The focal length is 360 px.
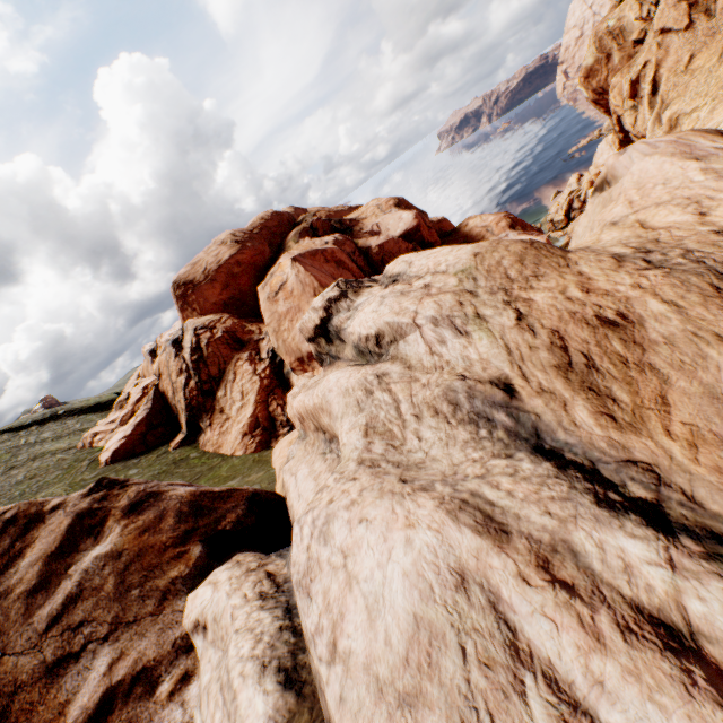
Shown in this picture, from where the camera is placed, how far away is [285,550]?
365 centimetres

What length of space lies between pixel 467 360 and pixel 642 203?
257cm

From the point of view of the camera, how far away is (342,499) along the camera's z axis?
2400 millimetres

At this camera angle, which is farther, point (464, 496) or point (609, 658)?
point (464, 496)

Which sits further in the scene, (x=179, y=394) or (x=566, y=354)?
(x=179, y=394)

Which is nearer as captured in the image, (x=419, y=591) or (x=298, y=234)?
(x=419, y=591)

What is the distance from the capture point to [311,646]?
6.42 ft

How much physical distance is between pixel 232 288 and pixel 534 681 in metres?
42.8

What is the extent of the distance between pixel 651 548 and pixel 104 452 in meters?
45.6

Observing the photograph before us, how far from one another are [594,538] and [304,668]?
6.12 ft

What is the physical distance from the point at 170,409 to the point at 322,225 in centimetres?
2830

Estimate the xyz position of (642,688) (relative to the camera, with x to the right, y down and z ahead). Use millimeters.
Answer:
(1030, 1200, 1326)

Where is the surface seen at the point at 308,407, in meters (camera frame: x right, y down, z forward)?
(-0.63, 0.55, 4.31)

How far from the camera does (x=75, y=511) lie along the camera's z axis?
4.17 m

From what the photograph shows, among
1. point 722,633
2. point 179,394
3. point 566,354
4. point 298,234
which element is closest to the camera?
point 722,633

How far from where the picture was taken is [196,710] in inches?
106

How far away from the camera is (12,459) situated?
41.0m

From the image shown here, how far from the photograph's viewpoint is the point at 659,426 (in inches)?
80.3

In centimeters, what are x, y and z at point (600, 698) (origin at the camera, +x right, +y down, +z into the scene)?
(89, 126, 135)

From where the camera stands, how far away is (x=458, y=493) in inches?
82.5

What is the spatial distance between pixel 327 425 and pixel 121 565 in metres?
2.48

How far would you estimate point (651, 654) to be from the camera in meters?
1.37

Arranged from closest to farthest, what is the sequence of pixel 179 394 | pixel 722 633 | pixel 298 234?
pixel 722 633, pixel 179 394, pixel 298 234
